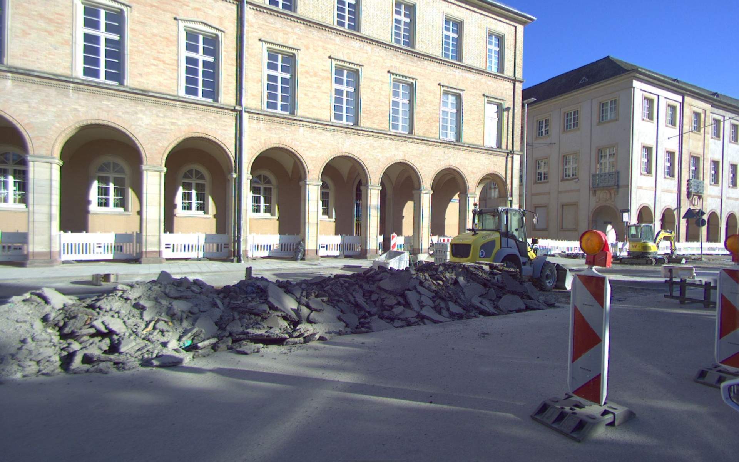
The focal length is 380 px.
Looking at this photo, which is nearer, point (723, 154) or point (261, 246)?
point (261, 246)

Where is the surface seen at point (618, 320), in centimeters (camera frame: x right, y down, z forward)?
(426, 145, 656)

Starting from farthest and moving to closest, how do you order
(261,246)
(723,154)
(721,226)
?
1. (721,226)
2. (723,154)
3. (261,246)

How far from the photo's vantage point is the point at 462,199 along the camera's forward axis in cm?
2111

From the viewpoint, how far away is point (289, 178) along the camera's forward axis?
1941cm

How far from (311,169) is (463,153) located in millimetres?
8894

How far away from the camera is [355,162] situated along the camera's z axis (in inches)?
714

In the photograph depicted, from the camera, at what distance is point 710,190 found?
34485 millimetres

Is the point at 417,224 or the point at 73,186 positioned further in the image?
the point at 417,224

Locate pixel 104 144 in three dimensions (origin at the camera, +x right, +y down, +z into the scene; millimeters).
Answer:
(-10931, -3512, 15476)

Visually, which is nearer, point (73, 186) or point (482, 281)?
point (482, 281)

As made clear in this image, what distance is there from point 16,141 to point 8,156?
0.63 metres

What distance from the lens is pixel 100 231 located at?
538 inches

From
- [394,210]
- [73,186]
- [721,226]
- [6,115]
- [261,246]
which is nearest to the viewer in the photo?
[6,115]

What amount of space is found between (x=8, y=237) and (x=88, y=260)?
233 centimetres

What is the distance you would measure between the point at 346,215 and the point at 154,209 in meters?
9.72

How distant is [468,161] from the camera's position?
69.1 feet

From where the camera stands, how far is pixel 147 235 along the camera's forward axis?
13.7m

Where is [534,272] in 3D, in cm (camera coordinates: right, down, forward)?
(474, 109, 1107)

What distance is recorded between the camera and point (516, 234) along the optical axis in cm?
1110

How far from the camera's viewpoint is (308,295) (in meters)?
6.25

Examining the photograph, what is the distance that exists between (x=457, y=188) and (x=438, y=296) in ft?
48.6

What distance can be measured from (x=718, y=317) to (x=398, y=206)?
18.8 meters
